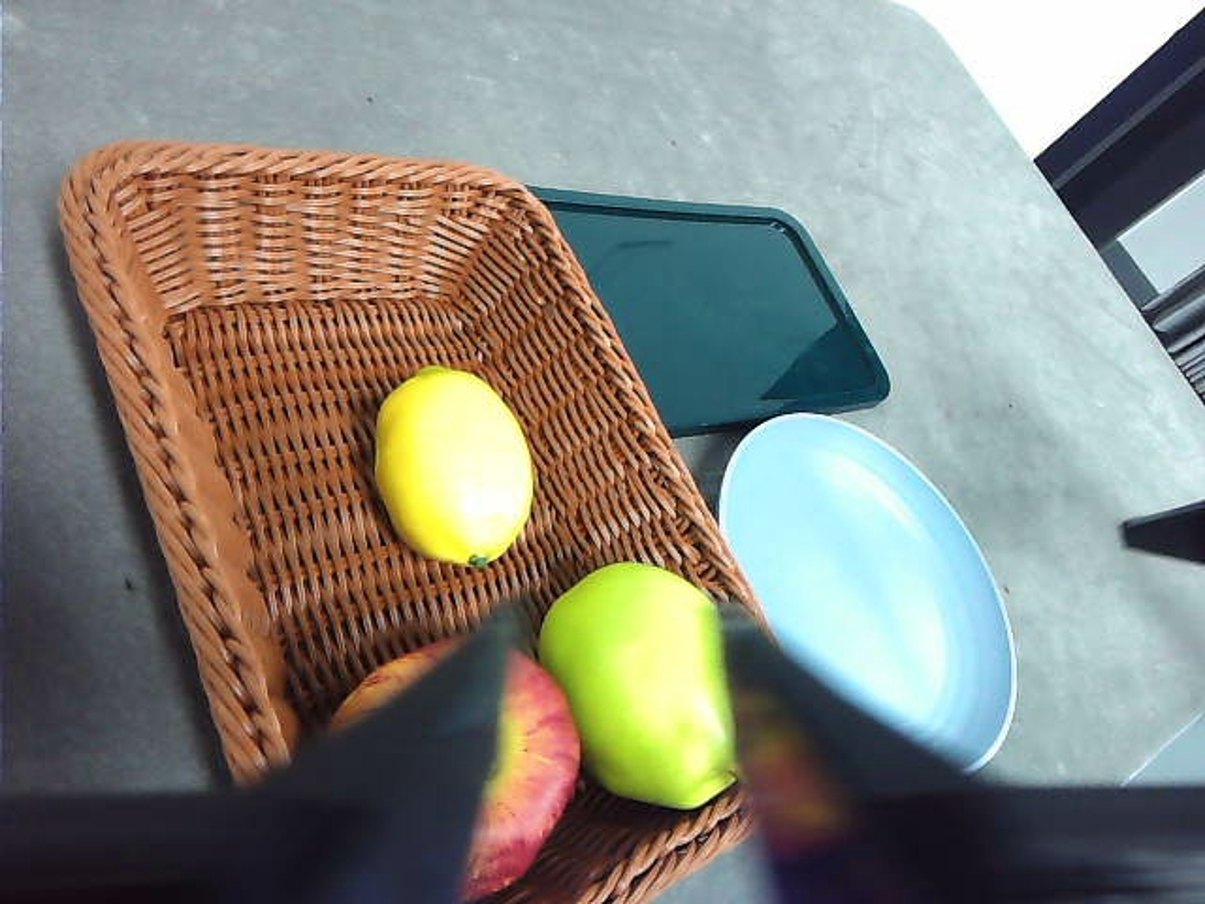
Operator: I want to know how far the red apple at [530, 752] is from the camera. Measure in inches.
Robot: Approximately 9.6in.
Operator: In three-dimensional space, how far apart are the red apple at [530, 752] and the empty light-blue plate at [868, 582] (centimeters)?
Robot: Approximately 28.5cm.
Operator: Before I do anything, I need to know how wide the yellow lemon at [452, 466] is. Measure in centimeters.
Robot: Approximately 5.7cm.
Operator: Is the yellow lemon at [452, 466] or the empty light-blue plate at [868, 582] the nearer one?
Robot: The yellow lemon.
